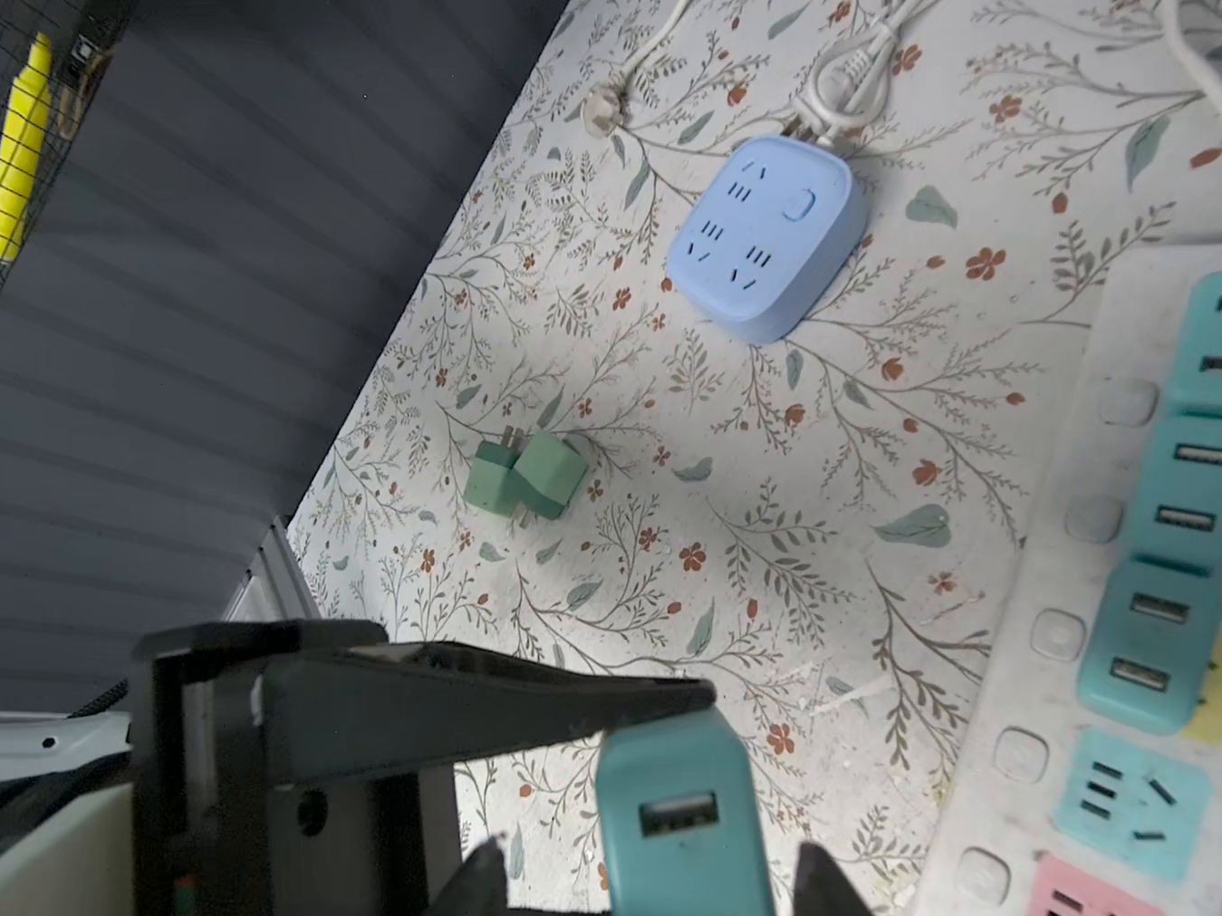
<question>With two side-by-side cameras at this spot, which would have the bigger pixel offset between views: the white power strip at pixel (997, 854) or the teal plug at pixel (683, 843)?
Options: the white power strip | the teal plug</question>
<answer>the teal plug</answer>
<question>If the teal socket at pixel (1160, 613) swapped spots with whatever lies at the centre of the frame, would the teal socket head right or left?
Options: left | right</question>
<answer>left</answer>
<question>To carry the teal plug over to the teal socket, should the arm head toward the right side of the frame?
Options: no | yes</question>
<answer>yes</answer>
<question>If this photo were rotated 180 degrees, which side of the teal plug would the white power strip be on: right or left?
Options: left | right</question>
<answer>left</answer>
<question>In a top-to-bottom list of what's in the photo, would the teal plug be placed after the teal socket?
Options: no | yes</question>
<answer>yes</answer>
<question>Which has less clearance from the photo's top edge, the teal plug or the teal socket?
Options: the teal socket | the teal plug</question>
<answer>the teal socket</answer>
